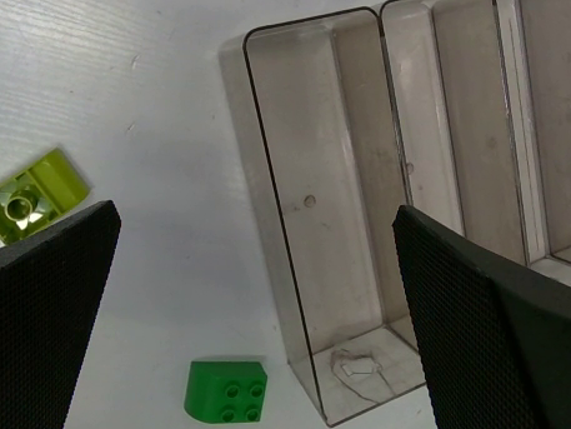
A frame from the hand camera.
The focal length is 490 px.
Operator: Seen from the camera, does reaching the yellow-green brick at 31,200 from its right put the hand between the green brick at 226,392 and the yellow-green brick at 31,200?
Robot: Yes
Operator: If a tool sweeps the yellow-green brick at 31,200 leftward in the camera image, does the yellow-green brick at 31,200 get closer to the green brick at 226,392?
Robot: No
